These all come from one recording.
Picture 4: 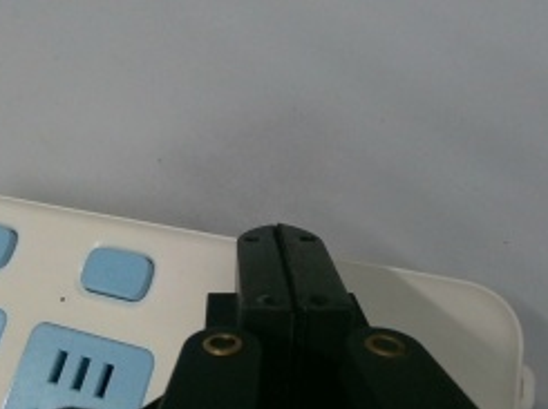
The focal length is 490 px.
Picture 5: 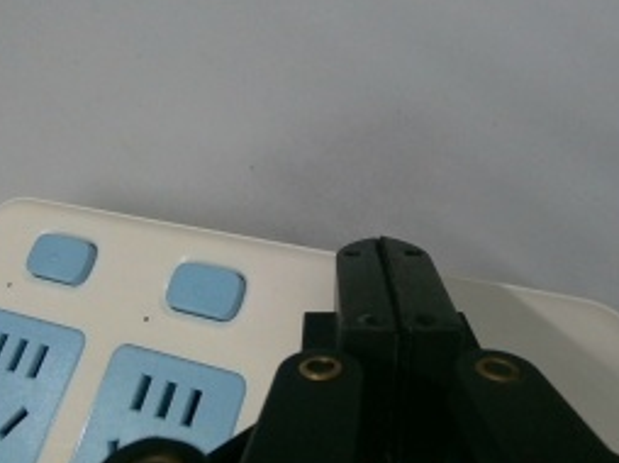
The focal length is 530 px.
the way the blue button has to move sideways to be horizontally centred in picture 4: right.
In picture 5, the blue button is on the left.
